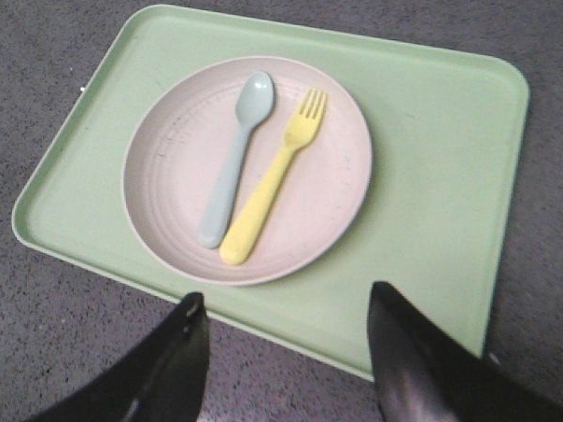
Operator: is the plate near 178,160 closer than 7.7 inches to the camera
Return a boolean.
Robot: False
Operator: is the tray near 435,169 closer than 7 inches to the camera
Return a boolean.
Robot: False
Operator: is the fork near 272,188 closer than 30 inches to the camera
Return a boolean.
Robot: True
